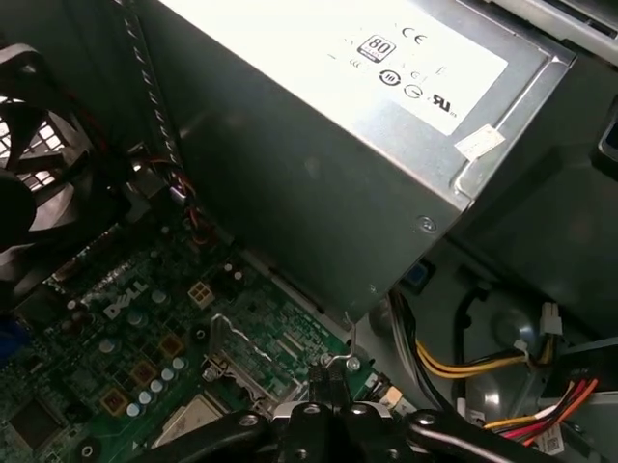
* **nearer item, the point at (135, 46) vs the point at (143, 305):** point at (135, 46)
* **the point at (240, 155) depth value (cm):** 16.2
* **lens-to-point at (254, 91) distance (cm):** 12.2
